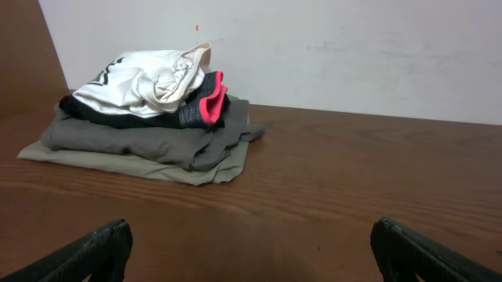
Would you need to slide right to line up with the white garment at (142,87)? Yes or no?
No.
What is the depth value of the white garment?
0.388 m.
